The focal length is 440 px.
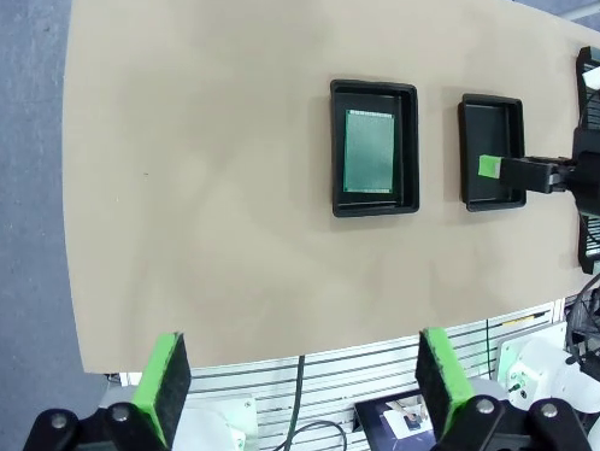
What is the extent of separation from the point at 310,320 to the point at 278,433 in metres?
0.317

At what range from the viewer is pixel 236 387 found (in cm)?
75.3

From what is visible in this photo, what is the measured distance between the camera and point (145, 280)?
55.4 cm

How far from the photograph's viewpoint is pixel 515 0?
5.780ft

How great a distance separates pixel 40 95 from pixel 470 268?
1362 mm

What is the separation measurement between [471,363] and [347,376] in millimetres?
311

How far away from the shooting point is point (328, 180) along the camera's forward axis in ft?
2.016

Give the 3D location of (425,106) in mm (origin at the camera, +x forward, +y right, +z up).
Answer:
(647, 198, 186)

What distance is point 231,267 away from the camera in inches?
23.12

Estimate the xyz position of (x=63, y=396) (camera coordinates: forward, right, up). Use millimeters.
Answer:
(1363, -876, -641)

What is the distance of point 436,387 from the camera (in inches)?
4.64

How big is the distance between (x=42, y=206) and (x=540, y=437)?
1504 mm

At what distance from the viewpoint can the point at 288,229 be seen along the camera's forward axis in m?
0.604

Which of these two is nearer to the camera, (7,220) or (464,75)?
(464,75)

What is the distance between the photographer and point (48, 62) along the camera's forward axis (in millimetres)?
1212

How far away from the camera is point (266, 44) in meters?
0.563

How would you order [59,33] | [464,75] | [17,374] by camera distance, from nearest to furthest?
1. [464,75]
2. [59,33]
3. [17,374]

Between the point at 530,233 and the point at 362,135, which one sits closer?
the point at 362,135

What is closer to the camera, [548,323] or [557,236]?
[557,236]

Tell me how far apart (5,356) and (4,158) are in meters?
0.713

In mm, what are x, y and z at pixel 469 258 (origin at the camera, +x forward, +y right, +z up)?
(705, 289, -58)

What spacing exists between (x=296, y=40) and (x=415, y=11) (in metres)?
0.213

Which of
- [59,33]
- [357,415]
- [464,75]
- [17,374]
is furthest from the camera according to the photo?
[17,374]
